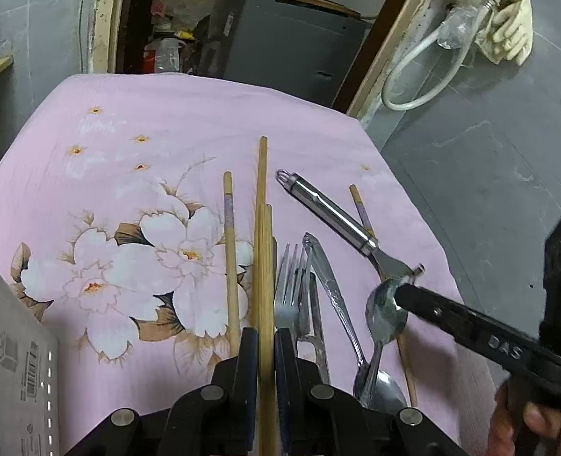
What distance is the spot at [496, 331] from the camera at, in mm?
Approx. 121 mm.
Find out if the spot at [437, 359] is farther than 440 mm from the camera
No.
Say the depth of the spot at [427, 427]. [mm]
Approx. 55 mm.
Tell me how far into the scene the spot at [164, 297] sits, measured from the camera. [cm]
Approx. 16.6 cm.
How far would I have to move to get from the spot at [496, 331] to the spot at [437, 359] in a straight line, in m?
Approx. 0.104 m.
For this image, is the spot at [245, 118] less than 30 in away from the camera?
Yes.
